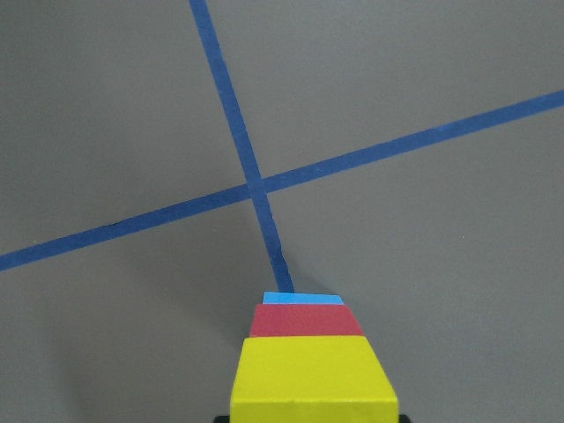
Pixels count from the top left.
> How far back from the lens is the spot at pixel (514, 244) in mm?
270 mm.
> Report the point-to-point distance between the spot at pixel (303, 75) and the yellow block at (313, 374). [mm]
186 mm.
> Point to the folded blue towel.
I'd need a view that shows the folded blue towel, and this one doesn't.
> Identify whichever of the spot at pixel (288, 209) and the red block lies farther from the camera.
The spot at pixel (288, 209).
